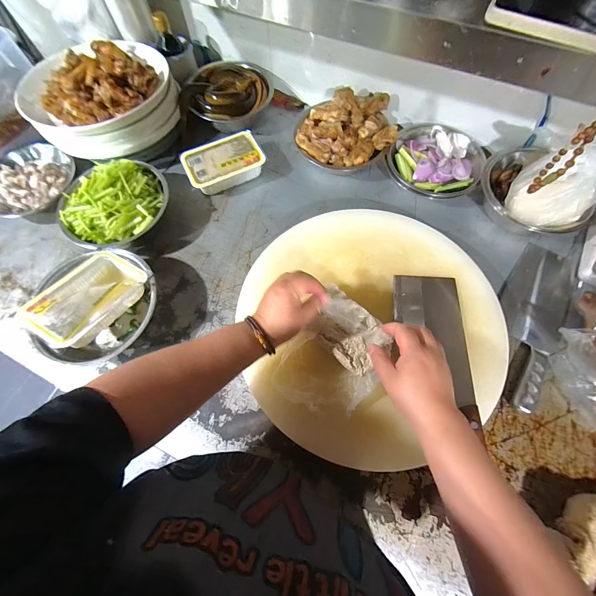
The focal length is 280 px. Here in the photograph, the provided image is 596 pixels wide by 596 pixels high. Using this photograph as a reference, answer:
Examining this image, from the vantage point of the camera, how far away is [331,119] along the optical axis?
571 millimetres

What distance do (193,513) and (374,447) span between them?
0.848 ft

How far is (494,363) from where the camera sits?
425 millimetres

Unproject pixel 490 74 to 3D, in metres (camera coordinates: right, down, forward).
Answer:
(0.196, -0.228, 0.289)

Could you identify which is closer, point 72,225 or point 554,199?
point 554,199

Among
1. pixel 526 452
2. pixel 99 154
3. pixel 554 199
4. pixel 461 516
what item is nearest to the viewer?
pixel 461 516

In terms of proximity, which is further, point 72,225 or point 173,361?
point 72,225

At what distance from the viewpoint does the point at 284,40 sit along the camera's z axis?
60.6 cm

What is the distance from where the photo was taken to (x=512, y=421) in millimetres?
439

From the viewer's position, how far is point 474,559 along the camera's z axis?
0.252 metres

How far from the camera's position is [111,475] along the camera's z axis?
0.678ft

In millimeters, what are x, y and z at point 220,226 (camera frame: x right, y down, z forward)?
(-159, -146, 581)

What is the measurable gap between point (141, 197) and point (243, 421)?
1.449 feet

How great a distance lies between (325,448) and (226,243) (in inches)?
15.90

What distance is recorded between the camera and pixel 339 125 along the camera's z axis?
1.840 ft

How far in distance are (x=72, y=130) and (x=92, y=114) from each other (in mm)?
57

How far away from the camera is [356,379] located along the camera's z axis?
0.416 metres

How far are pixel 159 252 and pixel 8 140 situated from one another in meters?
0.419

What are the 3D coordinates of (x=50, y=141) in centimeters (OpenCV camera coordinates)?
(-49.9, -31.5, 57.2)

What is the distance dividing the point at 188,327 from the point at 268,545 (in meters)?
0.365

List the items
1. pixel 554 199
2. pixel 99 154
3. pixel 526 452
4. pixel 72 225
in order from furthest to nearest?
1. pixel 99 154
2. pixel 72 225
3. pixel 554 199
4. pixel 526 452

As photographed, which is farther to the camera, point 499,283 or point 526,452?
point 499,283

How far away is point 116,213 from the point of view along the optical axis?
0.504 meters
